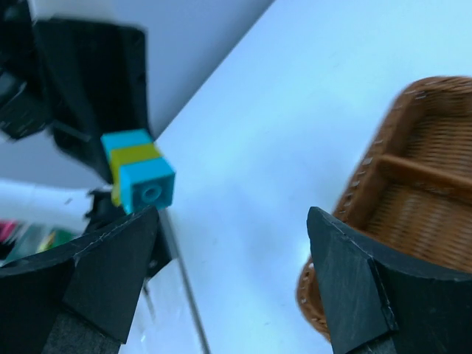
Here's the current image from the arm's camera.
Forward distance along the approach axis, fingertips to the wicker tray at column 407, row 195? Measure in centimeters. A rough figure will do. roughly 11 cm
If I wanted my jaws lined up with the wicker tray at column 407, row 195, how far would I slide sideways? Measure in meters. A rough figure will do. right by 0.19 m
